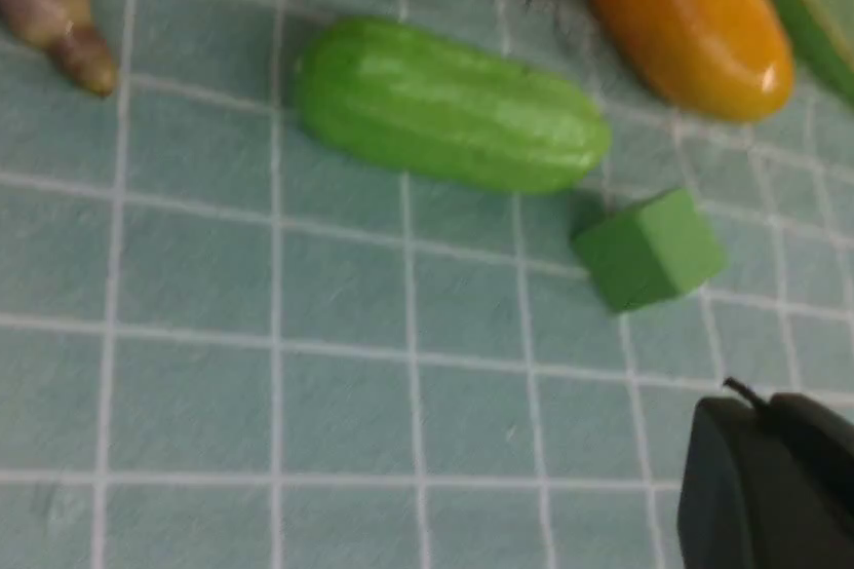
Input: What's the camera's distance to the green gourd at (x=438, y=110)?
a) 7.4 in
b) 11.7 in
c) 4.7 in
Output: b
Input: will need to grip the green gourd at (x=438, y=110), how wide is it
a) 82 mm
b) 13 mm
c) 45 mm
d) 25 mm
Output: c
